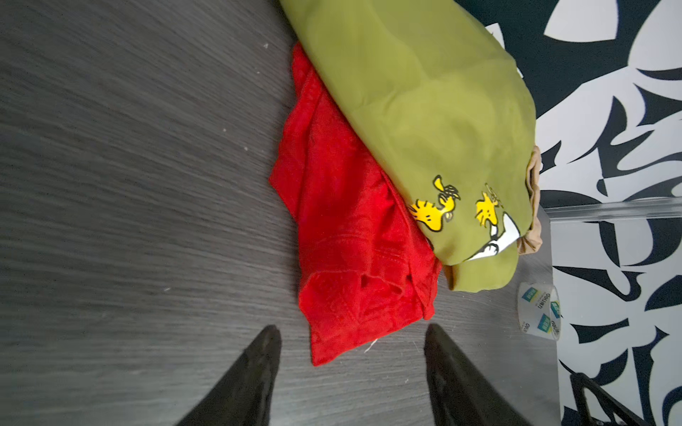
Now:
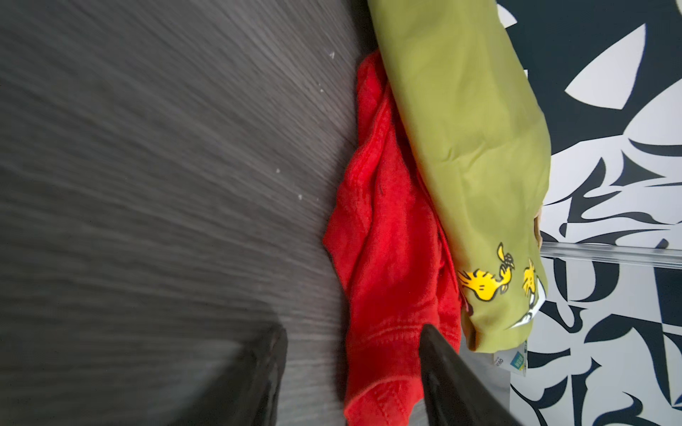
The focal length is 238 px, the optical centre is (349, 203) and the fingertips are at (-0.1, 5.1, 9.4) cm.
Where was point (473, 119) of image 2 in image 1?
[379, 68]
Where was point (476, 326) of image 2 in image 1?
[439, 258]
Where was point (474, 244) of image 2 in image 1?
[407, 176]
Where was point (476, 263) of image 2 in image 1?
[414, 193]
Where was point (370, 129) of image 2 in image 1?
[300, 94]
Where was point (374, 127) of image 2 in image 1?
[302, 92]
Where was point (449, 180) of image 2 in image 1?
[369, 122]
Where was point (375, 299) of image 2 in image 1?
[317, 220]
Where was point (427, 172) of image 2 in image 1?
[351, 119]
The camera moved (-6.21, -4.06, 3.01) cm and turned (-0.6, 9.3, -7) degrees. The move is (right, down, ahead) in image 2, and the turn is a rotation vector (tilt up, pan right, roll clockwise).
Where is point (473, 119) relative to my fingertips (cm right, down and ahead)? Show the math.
Same point in image 1: (379, 68)
Lens distortion: small
Corrected for the turn = (379, 68) rotated by (0.6, -9.3, 7) degrees = (357, 69)
Shift in x = 357 - 473 = -116 px
Pixels from centre = 357 - 349 = 8 px
Depth = (focal length * move right - pixels from centre * move ahead) / shift = (238 * (-6.21) - 8 * 3.01) / (-116) = (-1477.98 - 24.08) / (-116) = -1502.06 / (-116) = 12.9 cm
Right of the camera: about 6.7 cm
Down from the camera: about -4.3 cm
Offset = (right, down, depth) - fingertips = (6.7, -4.3, 12.9) - (-0.1, 5.1, 9.4) = (6.8, -9.4, 3.5) cm
Is that point where the fingertips would close? no
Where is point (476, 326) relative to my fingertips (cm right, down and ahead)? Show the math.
Same point in image 1: (439, 258)
Lens distortion: small
Corrected for the turn = (439, 258) rotated by (0.6, -9.3, 7) degrees = (390, 261)
Shift in x = 390 - 476 = -86 px
Pixels from centre = 390 - 349 = 41 px
Depth = (focal length * move right - pixels from centre * move ahead) / shift = (238 * (-6.21) - 41 * 3.01) / (-86) = (-1477.98 - 123.41) / (-86) = -1601.39 / (-86) = 18.6 cm
Right of the camera: about 9.9 cm
Down from the camera: about 9.0 cm
Offset = (right, down, depth) - fingertips = (9.9, 9.0, 18.6) - (-0.1, 5.1, 9.4) = (10.0, 3.9, 9.2) cm
Is that point where the fingertips would close? no
